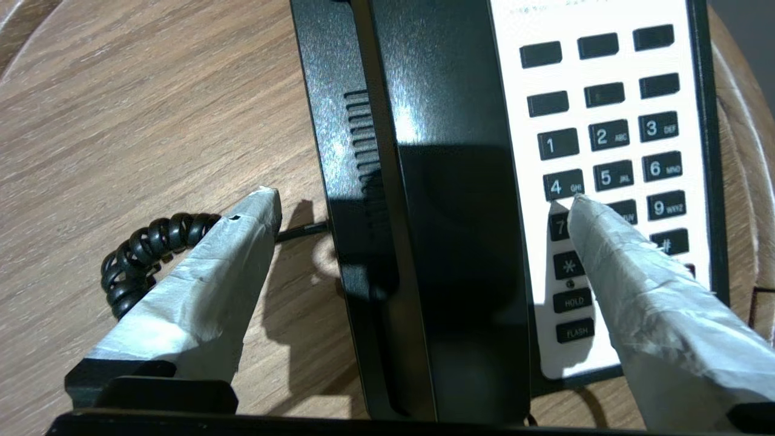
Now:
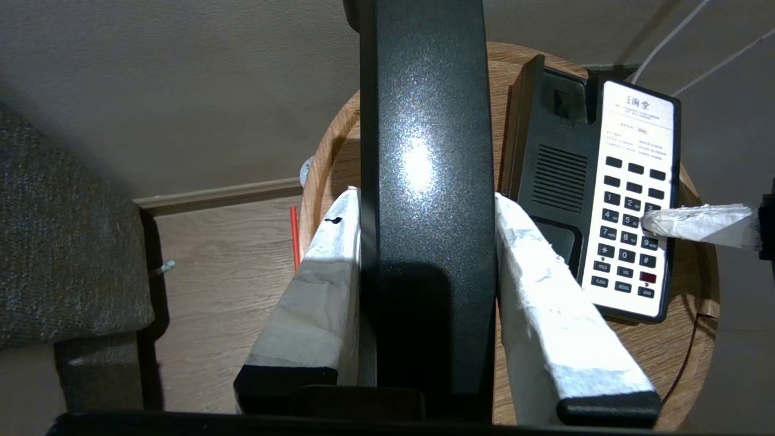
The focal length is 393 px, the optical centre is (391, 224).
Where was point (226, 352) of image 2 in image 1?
hidden
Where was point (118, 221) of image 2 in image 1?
out of view
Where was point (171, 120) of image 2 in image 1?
out of view
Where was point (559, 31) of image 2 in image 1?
out of view
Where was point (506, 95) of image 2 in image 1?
out of view
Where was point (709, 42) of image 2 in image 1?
out of view
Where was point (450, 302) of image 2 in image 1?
moved
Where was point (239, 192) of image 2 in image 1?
hidden
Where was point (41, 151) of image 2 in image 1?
out of view
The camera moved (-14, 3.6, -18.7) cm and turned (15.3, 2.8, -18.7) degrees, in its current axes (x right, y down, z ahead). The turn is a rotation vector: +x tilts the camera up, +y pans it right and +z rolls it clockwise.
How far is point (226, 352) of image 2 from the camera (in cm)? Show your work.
Match in image 1: hidden, so can't triangulate
Estimated depth ≈ 80.9 cm
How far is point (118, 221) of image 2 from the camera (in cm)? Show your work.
Match in image 1: out of view, so can't triangulate
Estimated depth ≈ 62.1 cm
